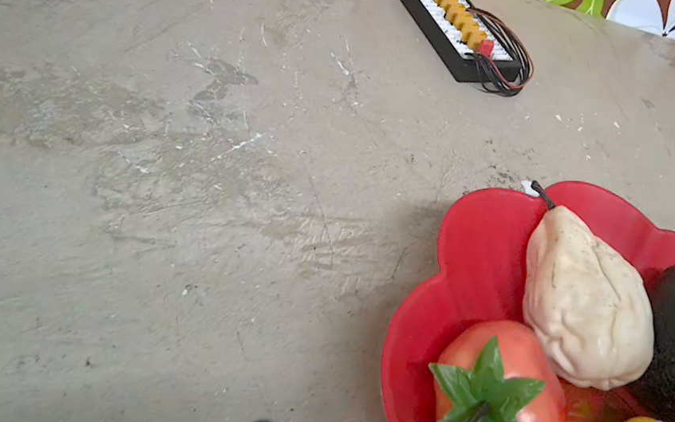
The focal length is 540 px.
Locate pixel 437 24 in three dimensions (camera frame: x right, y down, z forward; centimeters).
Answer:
(8.8, -15.7, 46.7)

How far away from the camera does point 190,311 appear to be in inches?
10.81

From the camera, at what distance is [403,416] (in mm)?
206

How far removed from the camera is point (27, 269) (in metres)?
0.275

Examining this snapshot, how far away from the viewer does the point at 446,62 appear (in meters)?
0.456

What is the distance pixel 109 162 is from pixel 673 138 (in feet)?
1.558

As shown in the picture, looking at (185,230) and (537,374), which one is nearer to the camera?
(537,374)

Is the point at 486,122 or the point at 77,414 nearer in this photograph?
the point at 77,414

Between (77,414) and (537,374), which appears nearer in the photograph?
(537,374)

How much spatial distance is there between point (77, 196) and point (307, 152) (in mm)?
114

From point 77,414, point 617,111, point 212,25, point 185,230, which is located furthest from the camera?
point 617,111

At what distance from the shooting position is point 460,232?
0.269 meters

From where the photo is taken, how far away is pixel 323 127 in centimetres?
37.1

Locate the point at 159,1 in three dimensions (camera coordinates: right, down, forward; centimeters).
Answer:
(-11.7, -13.8, 41.6)

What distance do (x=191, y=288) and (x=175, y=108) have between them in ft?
0.386

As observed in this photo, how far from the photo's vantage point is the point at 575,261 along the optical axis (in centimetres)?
25.2

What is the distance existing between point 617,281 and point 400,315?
110 mm

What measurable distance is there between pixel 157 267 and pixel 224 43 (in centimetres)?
17.6

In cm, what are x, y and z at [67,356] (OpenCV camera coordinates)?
(-9.6, 5.0, 25.5)

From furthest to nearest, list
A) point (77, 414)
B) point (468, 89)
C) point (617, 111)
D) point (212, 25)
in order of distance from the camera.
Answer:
point (617, 111) > point (468, 89) > point (212, 25) > point (77, 414)

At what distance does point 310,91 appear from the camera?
0.392 meters

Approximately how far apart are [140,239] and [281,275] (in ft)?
0.211

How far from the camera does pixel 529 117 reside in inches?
17.22
